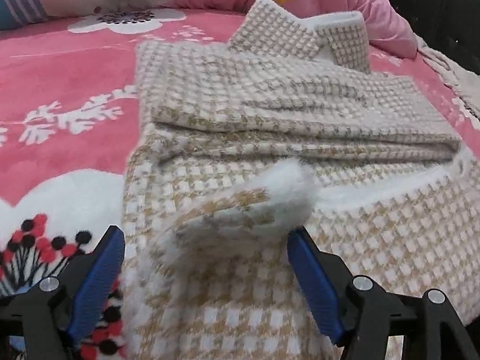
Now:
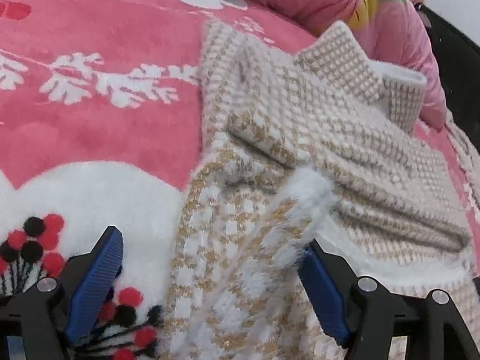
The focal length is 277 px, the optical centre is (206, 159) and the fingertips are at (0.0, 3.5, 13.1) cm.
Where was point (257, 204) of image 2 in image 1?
[190, 168]
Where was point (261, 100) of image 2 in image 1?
[175, 89]
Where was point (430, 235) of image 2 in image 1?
[400, 150]
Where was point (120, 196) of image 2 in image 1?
[85, 190]
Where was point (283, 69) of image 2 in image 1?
[202, 58]
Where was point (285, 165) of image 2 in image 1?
[206, 131]
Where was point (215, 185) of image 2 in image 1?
[148, 162]
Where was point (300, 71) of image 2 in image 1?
[222, 54]
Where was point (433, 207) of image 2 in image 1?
[393, 124]
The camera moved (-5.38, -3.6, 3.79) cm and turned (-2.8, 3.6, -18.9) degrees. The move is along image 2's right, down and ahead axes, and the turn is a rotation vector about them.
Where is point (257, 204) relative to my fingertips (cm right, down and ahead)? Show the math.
In image 1: (190, 168)
Lens distortion: small
Without the rotation = (190, 168) rotated by (2.8, -3.6, 18.9) degrees = (173, 146)
Parallax in x = 173 - 257 = -84 px
Pixels from centre = 173 - 206 = -33 px
Depth = (focal length × move right - pixels from centre × move ahead) / parallax = (277 × (-5.38) - (-33) × 3.79) / (-84) = (-1490.26 - (-125.07)) / (-84) = -1365.19 / (-84) = 16.3 cm
Right of the camera = (x - centre x) × depth / focal length = (257 - 206) × 16.3 / 277 = 3.0 cm
Down from the camera = (y - centre y) × depth / focal length = (204 - 159) × 16.3 / 277 = 2.6 cm
From the fingertips = (right, down, depth) - fingertips = (3.0, 2.6, 16.3) - (0.0, 3.5, 13.1) = (3.0, -0.9, 3.2) cm
Would closing now pinch that exact spot? no
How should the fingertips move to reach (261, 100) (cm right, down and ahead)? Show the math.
In image 1: (175, 89)
Lens distortion: small
Without the rotation = (175, 89) rotated by (2.8, -3.6, 18.9) degrees = (184, 65)
Parallax in x = 184 - 261 = -77 px
Pixels from centre = 184 - 206 = -22 px
Depth = (focal length × move right - pixels from centre × move ahead) / parallax = (277 × (-5.38) - (-22) × 3.79) / (-77) = (-1490.26 - (-83.38)) / (-77) = -1406.88 / (-77) = 18.3 cm
Right of the camera = (x - centre x) × depth / focal length = (261 - 206) × 18.3 / 277 = 3.6 cm
Down from the camera = (y - centre y) × depth / focal length = (100 - 159) × 18.3 / 277 = -3.9 cm
From the fingertips = (right, down, depth) - fingertips = (3.6, -3.9, 18.3) - (0.0, 3.5, 13.1) = (3.6, -7.4, 5.2) cm
Would closing now pinch that exact spot? no
